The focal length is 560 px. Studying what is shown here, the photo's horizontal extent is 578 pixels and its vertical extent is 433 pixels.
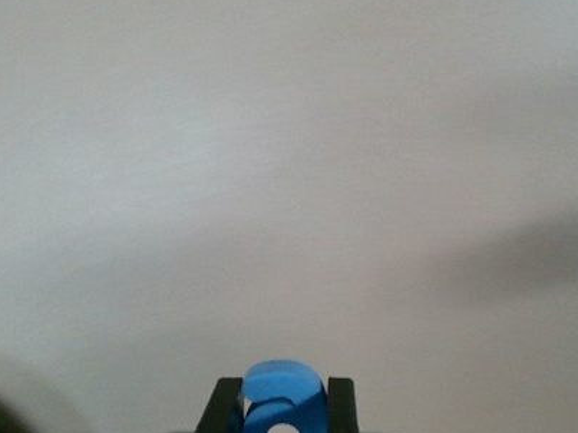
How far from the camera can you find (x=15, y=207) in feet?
1.119

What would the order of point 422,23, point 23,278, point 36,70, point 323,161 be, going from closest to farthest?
point 422,23
point 323,161
point 36,70
point 23,278

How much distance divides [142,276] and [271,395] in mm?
206

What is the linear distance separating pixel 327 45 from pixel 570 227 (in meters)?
0.155

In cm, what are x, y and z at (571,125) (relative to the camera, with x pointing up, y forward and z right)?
(4.5, 26.6, 13.9)

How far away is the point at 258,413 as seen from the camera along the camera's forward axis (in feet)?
0.467

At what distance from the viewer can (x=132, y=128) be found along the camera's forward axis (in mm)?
316

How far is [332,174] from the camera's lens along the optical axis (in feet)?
0.970

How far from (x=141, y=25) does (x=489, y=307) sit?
241 mm

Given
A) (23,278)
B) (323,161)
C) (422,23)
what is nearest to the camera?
(422,23)

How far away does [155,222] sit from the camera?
0.323 meters

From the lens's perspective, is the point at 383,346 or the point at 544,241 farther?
the point at 383,346

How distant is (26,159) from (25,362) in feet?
0.422

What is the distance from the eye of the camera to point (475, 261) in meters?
0.287

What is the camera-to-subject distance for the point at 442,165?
283 mm

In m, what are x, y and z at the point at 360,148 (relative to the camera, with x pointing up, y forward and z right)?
(0.036, 0.290, 0.038)

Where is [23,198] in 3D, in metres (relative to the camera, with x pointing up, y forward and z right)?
(0.011, 0.338, -0.158)

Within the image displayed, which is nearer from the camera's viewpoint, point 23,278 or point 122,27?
point 122,27

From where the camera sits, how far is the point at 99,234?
0.332 meters

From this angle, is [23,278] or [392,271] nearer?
[392,271]

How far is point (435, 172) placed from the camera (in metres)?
0.284

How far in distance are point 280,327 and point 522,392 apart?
137 millimetres

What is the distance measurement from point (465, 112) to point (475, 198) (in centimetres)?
4.4
